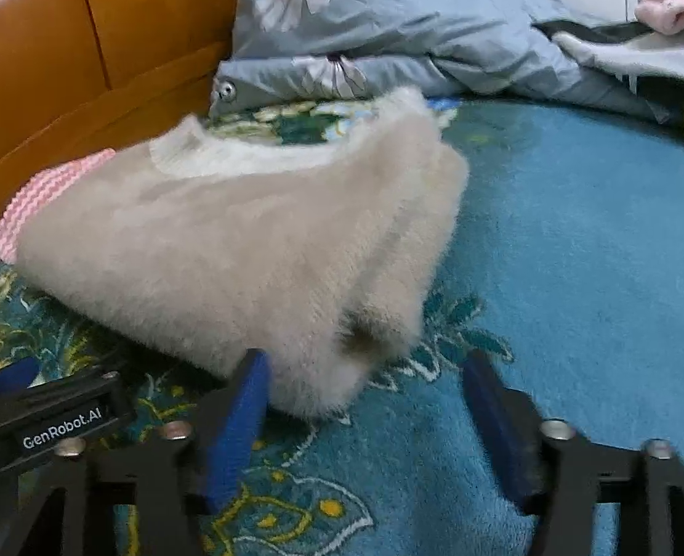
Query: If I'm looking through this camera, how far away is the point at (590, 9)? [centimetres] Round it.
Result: Approximately 105 cm
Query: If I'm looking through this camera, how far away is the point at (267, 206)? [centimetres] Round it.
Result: Approximately 17 cm
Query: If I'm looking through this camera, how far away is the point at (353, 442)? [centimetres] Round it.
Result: Approximately 13 cm
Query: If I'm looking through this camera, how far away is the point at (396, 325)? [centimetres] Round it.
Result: Approximately 14 cm
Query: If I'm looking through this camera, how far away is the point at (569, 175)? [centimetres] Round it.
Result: Approximately 25 cm
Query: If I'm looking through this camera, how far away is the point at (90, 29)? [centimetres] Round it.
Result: Approximately 37 cm
